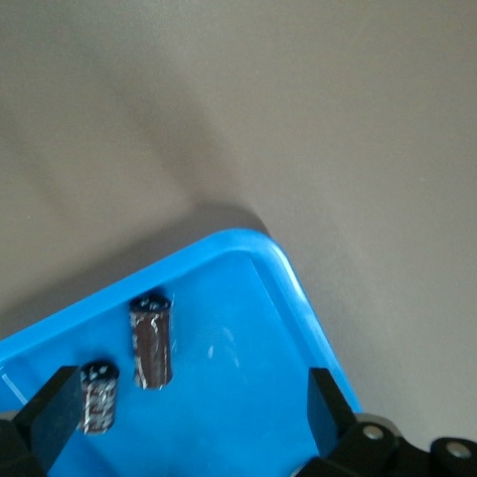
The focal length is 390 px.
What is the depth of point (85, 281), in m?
0.281
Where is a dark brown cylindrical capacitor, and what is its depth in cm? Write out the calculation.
Location: (148, 310)
Edge pixels: (149, 295), (151, 388)
Size in the image = sqrt((151 - 149)^2 + (388 - 295)^2) = 93 px
Real size: about 6.6 cm
Depth = focal length * real size / size in the image = 390 * 6.6 / 93 = 27.7 cm
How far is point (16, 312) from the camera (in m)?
0.287
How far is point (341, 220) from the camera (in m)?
0.271
